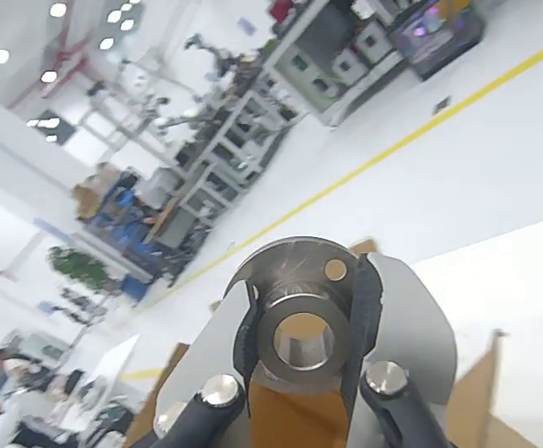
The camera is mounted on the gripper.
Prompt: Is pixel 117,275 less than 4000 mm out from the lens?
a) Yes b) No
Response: b

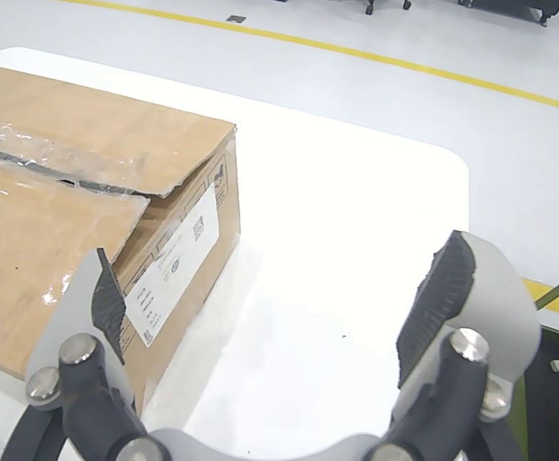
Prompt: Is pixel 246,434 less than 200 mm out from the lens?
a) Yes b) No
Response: b

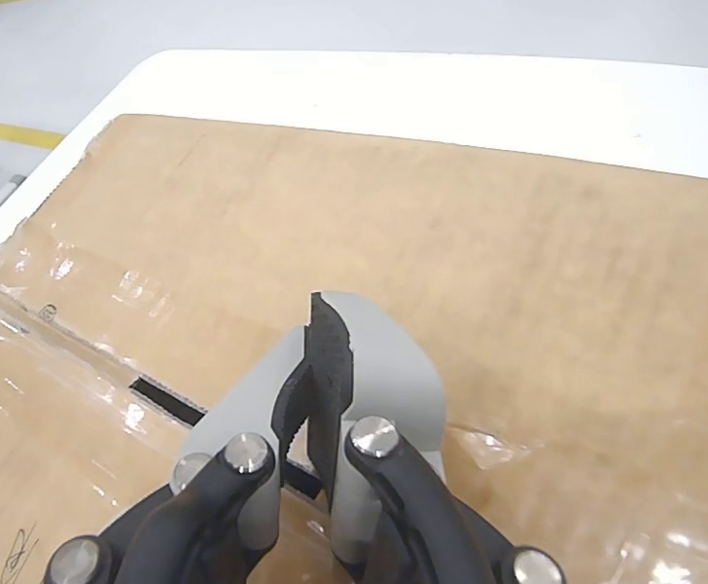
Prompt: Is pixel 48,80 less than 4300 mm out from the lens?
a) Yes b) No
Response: a

